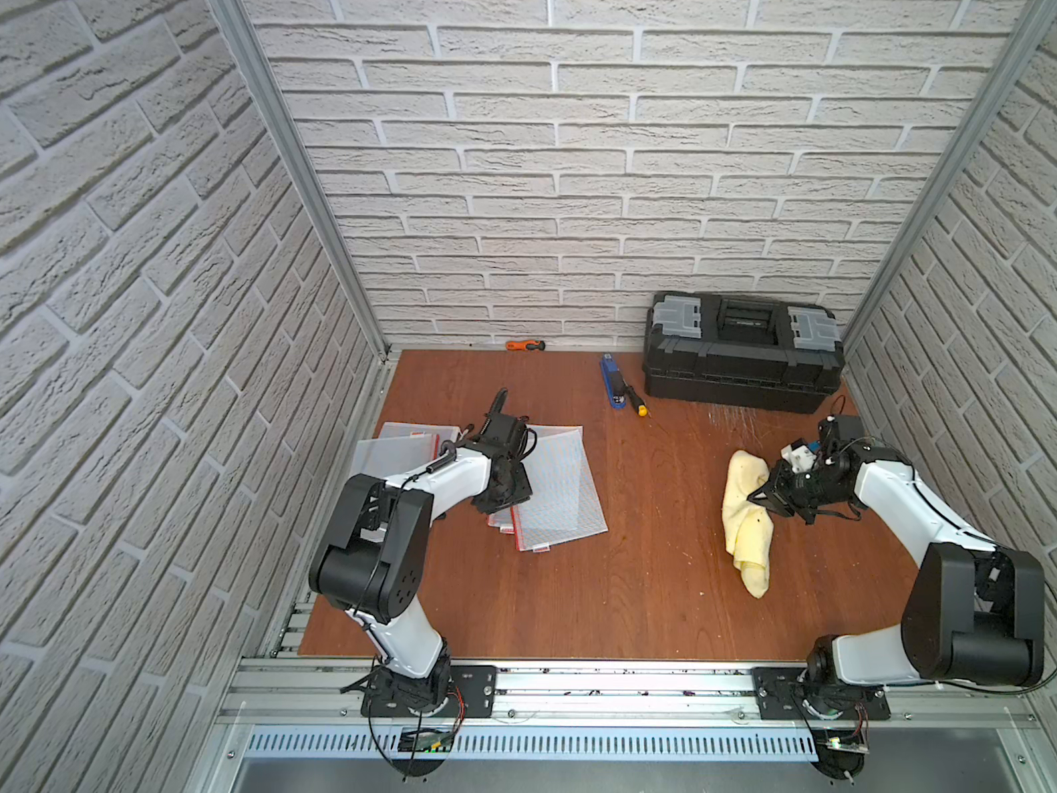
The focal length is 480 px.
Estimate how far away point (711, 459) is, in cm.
103.3
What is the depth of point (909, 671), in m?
0.506
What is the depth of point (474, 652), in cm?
79.6
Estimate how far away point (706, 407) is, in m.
1.125
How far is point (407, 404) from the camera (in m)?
1.129
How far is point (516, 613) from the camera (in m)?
0.836
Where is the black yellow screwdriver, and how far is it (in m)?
(641, 409), 1.087 m
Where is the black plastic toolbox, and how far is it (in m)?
(768, 358), 0.987 m
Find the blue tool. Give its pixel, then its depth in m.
(617, 390), 1.091 m
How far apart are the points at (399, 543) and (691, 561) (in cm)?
58.2
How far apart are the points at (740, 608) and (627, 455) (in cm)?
36.1
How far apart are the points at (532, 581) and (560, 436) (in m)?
0.317
